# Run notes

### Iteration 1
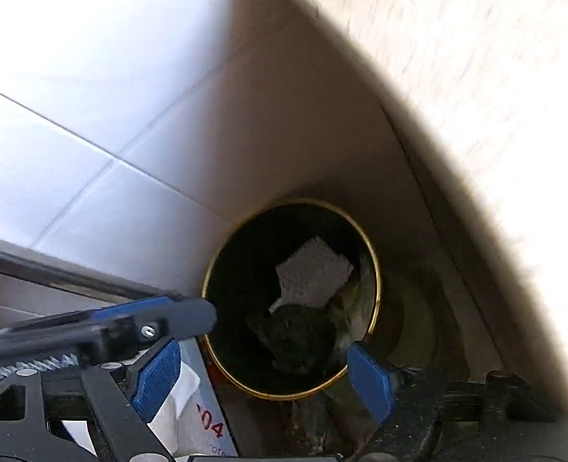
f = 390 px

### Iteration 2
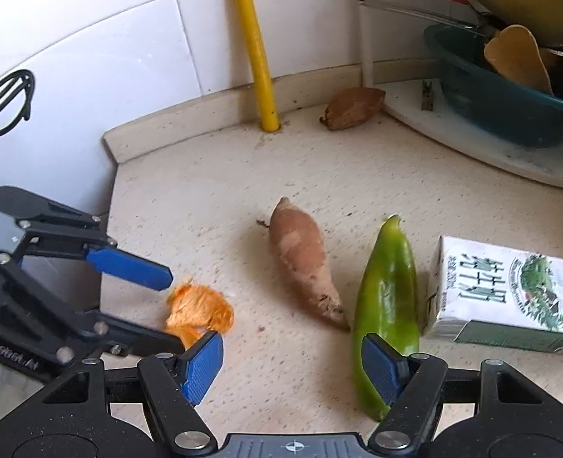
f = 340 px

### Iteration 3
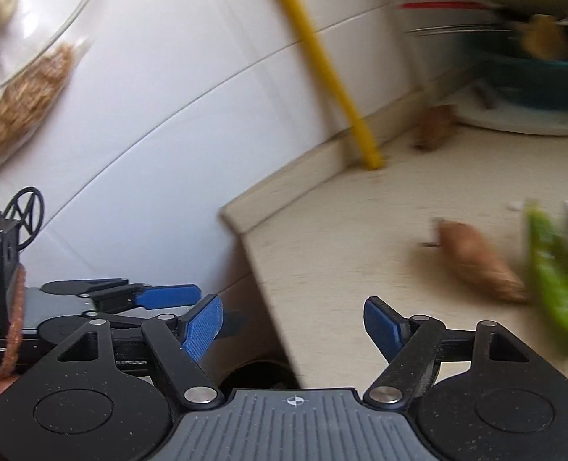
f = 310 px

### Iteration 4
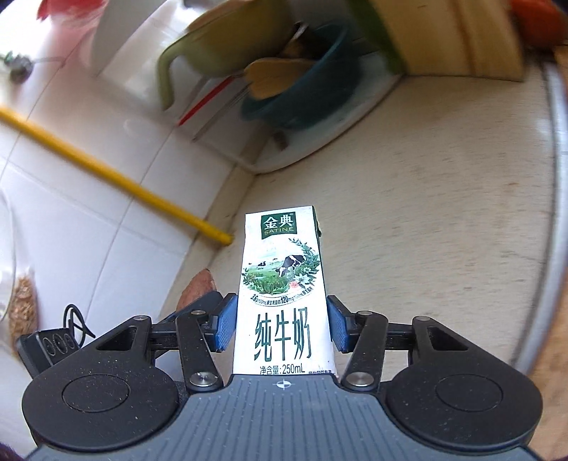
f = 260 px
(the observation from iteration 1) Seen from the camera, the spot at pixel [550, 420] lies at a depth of 6 cm.
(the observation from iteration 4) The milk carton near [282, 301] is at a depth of 11 cm.
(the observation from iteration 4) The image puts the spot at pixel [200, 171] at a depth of 41 cm.
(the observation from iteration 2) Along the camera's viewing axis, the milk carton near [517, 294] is 14 cm out.
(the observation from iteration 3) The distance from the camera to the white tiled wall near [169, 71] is 28 cm.
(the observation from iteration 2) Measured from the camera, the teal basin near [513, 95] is 23 cm away.
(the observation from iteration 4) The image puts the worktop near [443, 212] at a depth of 18 cm.
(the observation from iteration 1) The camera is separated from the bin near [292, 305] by 49 cm.
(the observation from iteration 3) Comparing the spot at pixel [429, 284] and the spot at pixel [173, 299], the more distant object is the spot at pixel [173, 299].
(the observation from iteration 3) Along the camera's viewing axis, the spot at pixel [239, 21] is 27 cm out.
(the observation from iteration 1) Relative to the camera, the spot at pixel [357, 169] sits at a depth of 44 cm.
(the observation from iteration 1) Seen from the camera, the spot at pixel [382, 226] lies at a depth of 55 cm.
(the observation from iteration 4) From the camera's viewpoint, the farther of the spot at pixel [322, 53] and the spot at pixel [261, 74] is the spot at pixel [322, 53].
